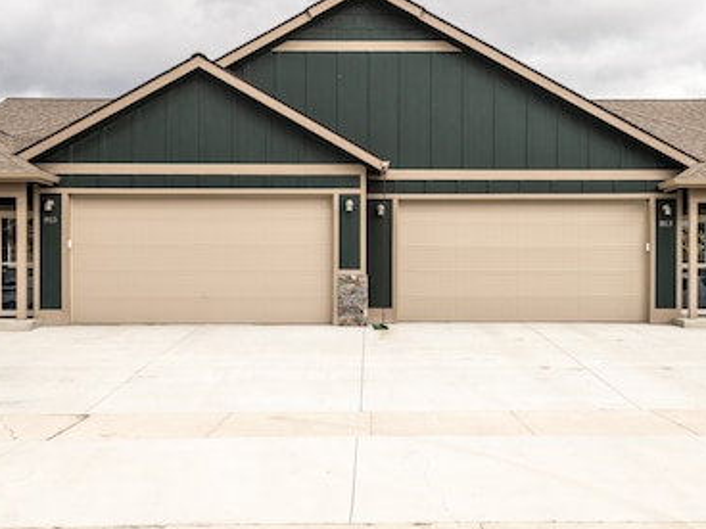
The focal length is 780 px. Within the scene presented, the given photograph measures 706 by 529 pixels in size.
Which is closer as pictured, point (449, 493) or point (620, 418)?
point (449, 493)

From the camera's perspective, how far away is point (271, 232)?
617 inches

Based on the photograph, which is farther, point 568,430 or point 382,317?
point 382,317

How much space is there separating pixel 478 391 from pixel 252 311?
23.1ft

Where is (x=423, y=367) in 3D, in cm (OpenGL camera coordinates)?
(101, -148, -1134)

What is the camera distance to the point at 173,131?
1543 cm

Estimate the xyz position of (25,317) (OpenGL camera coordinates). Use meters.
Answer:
(-6.50, -1.04, -15.42)

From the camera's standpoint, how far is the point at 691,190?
15762mm

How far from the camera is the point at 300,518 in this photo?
540 cm

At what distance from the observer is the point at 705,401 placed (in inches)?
360

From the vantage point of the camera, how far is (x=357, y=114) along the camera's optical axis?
1684 centimetres

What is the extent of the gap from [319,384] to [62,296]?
25.6ft

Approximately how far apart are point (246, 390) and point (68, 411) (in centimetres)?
212

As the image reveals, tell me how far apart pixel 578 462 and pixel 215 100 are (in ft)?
36.2

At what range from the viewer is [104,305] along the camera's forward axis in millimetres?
15695

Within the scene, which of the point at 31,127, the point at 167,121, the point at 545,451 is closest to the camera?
the point at 545,451

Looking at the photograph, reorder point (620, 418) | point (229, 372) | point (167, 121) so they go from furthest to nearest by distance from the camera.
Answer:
point (167, 121) > point (229, 372) > point (620, 418)

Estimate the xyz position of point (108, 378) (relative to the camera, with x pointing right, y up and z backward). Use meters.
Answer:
(-3.28, -1.52, -10.45)

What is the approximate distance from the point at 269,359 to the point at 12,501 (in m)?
6.22

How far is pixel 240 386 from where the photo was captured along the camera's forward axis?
9.94 m

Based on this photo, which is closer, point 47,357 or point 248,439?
point 248,439

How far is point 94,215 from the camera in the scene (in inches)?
614

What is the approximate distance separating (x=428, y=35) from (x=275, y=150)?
4.40 m
